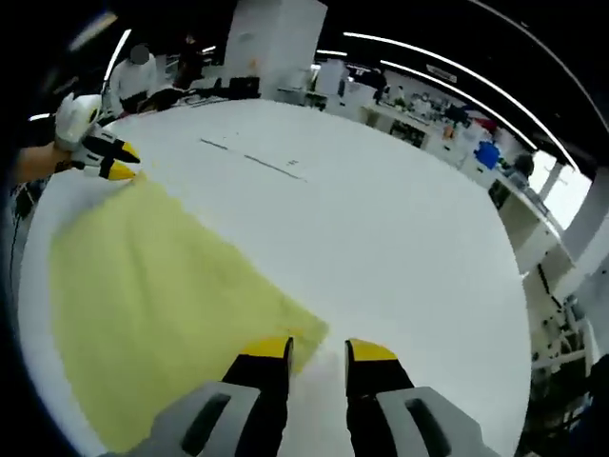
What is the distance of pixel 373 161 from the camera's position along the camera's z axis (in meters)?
0.403

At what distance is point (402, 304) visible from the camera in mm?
168

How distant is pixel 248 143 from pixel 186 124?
0.333 metres

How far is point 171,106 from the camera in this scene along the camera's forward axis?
0.726 metres

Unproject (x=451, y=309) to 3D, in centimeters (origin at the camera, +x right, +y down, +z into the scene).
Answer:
(14.4, 6.8, 17.1)

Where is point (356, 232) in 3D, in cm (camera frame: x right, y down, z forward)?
(4.6, -1.4, 22.3)

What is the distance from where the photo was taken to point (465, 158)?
1445 mm

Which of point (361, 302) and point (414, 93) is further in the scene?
point (414, 93)

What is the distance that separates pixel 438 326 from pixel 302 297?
0.132 m

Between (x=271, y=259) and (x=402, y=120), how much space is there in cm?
222.2

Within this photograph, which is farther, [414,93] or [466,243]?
[414,93]

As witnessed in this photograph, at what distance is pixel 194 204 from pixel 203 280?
0.113 metres

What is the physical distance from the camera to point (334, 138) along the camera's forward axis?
470 millimetres

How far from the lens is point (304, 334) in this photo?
13.5 centimetres

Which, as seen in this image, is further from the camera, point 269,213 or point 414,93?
point 414,93

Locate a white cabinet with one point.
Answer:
(271, 43)

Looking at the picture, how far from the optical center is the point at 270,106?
2.368ft

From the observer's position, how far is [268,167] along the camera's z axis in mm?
295
